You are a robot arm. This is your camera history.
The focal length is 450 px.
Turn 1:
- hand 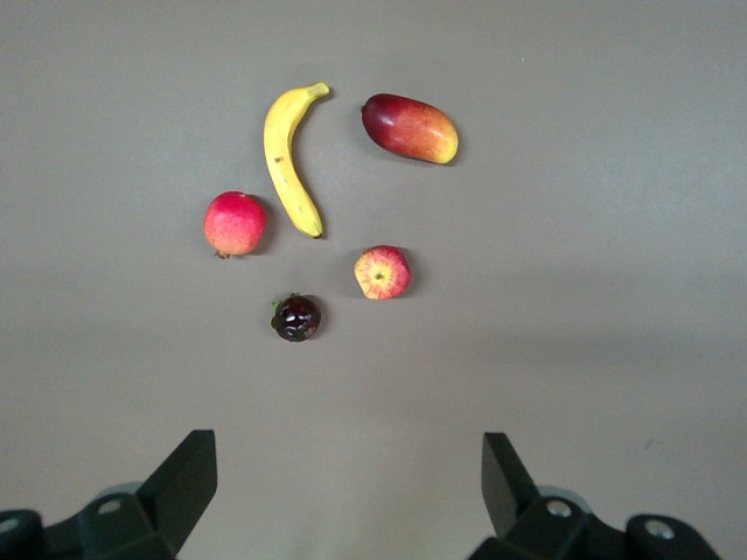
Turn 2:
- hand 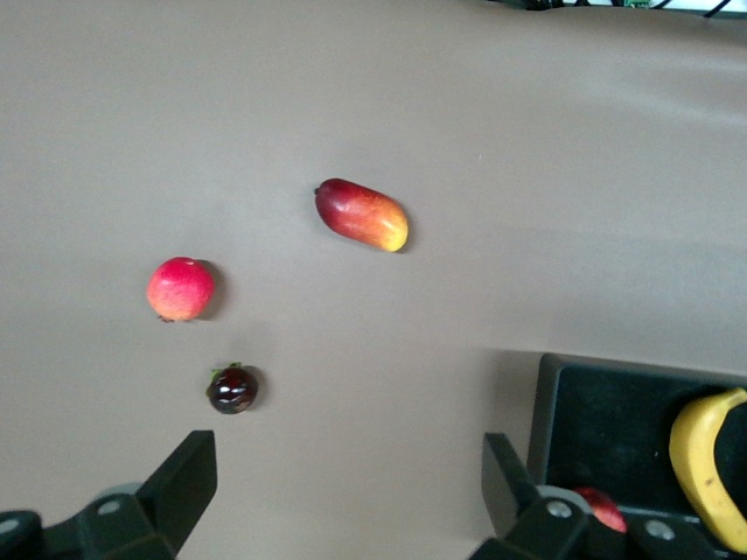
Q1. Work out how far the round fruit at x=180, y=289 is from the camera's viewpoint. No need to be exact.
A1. About 54 centimetres.

